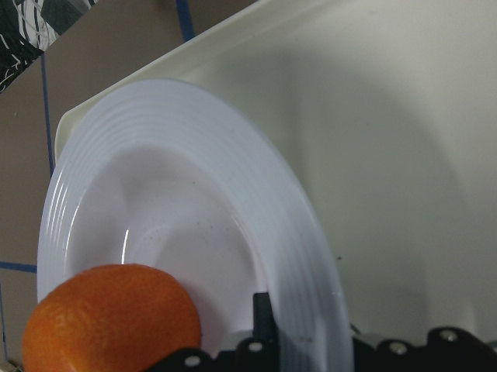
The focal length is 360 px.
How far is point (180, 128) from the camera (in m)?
0.156
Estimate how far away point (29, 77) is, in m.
0.411
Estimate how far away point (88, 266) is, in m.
0.223
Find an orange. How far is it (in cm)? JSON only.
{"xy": [116, 318], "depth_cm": 15.3}
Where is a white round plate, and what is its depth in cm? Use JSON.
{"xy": [166, 182], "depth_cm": 19.1}
